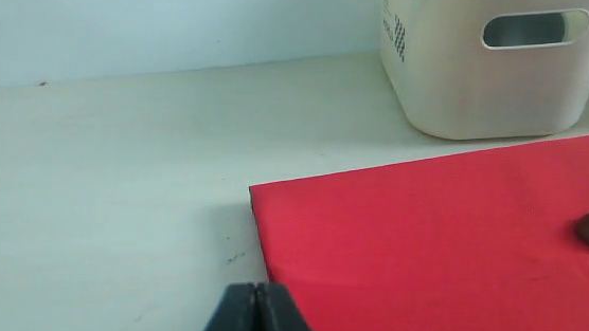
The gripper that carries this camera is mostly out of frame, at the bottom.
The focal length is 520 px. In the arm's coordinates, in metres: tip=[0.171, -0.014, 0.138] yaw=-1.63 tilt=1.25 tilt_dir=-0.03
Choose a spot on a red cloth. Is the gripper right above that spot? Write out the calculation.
Red cloth: at (440, 274)
Spot straight below the gripper: below the image
Offset right in the image ≈ 0.104 m
Offset up in the image ≈ 0.150 m
Image right, in the arm's axes = (cos(yaw), sin(yaw)) = (cos(-1.63), sin(-1.63)) = (-0.059, -0.998)
Image up, in the arm's axes = (-sin(yaw), cos(yaw)) = (0.998, -0.059)
Move = offset right × image right + offset up × image up = 0.104 × (-0.059, -0.998) + 0.150 × (0.998, -0.059) = (0.144, -0.113) m
Goal = tip + move = (0.171, -0.014) + (0.144, -0.113) = (0.315, -0.127) m
Distance to move = √(0.144² + (-0.113)²) = 0.183 m
Lined up (within 0.02 m)? 0.183 ≥ 0.02, so no
